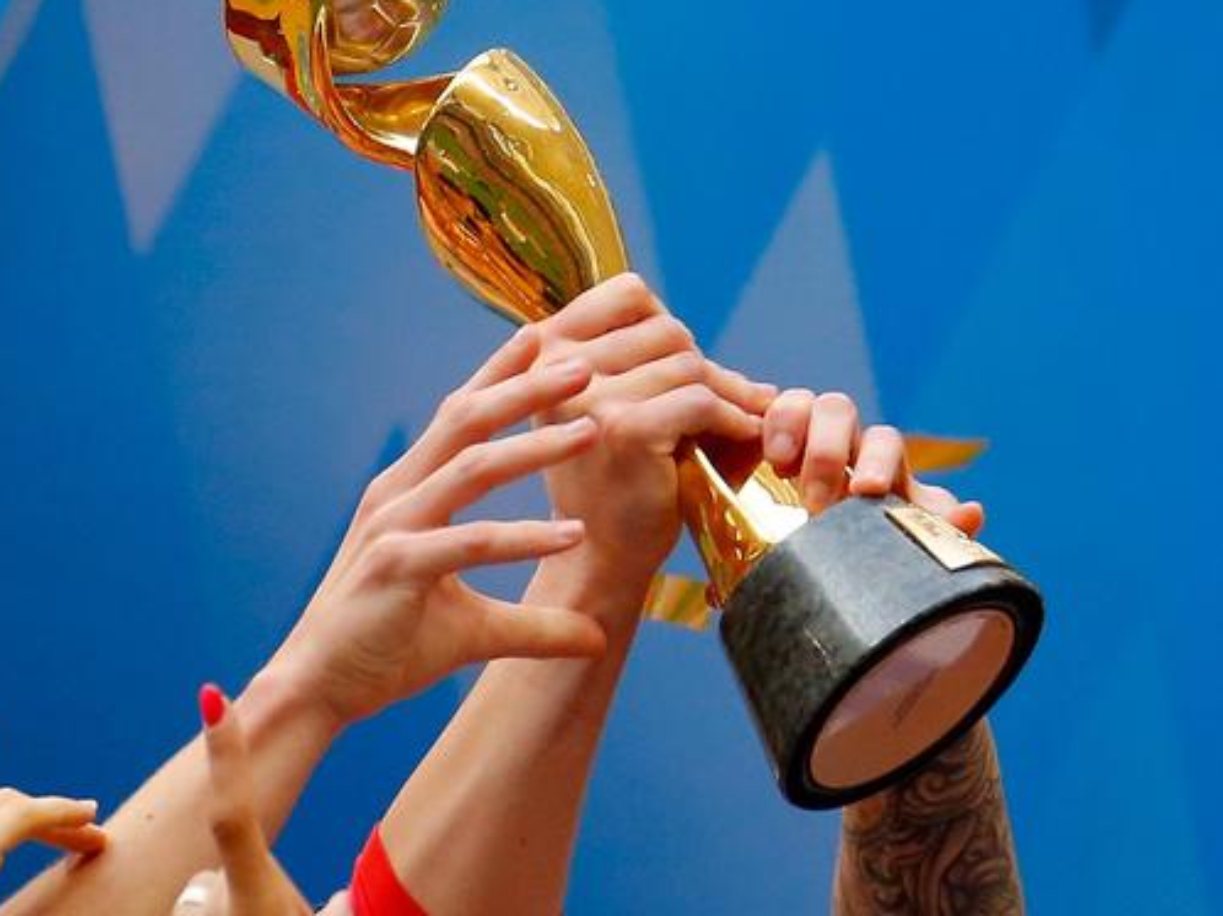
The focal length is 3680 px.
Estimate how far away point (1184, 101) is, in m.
2.14
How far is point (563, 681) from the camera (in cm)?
169.0
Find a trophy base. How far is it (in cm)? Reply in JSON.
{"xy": [873, 647], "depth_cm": 135.8}
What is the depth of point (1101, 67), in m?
2.16
